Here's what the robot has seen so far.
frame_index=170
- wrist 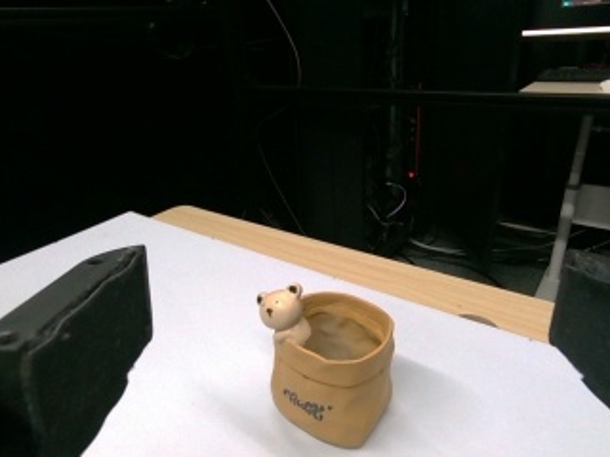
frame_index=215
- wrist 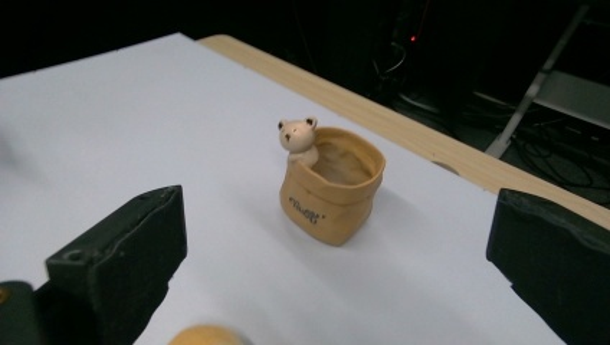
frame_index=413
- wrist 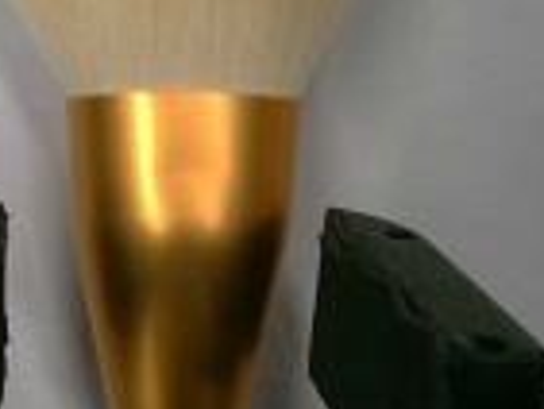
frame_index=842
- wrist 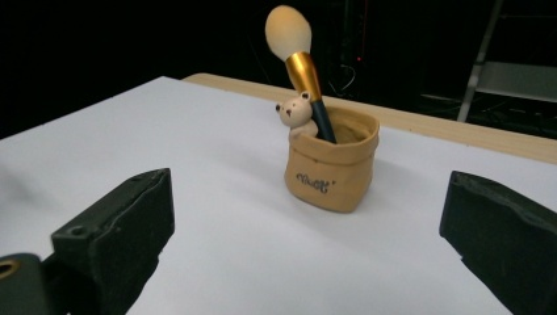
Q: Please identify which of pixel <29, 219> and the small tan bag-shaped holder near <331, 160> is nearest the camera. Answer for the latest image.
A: The small tan bag-shaped holder near <331, 160>
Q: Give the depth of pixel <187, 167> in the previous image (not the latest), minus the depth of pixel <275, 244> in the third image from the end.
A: -192 mm
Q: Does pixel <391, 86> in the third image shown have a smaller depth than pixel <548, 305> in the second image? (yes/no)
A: No
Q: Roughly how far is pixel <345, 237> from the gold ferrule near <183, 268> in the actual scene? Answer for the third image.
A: Roughly 18 mm
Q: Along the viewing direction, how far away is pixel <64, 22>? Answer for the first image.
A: Roughly 1013 mm
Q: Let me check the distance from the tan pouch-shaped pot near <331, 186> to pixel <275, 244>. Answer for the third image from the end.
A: Roughly 85 mm
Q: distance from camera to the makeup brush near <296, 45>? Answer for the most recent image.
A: Roughly 266 mm
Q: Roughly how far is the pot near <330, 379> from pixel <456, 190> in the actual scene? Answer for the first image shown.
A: Roughly 1499 mm
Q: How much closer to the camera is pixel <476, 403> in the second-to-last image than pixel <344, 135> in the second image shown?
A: 204 mm
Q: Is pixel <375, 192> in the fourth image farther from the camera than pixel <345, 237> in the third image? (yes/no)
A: Yes
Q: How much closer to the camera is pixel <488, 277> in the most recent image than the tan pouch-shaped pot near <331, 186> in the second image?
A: 157 mm
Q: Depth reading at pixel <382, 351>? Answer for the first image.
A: Roughly 249 mm
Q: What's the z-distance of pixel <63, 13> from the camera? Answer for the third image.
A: Roughly 79 mm
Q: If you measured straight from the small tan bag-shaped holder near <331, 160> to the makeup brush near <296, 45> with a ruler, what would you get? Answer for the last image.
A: Roughly 116 mm
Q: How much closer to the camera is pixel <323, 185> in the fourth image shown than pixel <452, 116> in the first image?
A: 1271 mm
